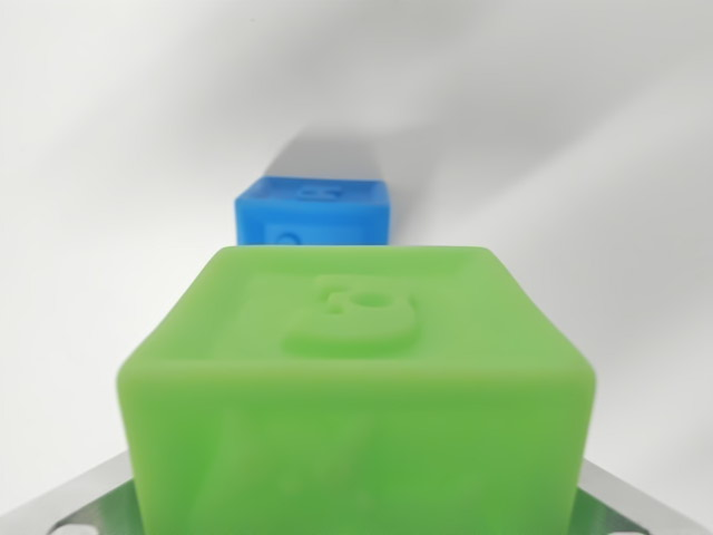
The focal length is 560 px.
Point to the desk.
x=100, y=168
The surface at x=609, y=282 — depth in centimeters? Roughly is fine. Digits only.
25
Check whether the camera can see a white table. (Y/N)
Y.
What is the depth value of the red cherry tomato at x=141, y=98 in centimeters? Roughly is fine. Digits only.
Red cherry tomato not found.
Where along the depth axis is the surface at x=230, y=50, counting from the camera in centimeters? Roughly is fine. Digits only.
23
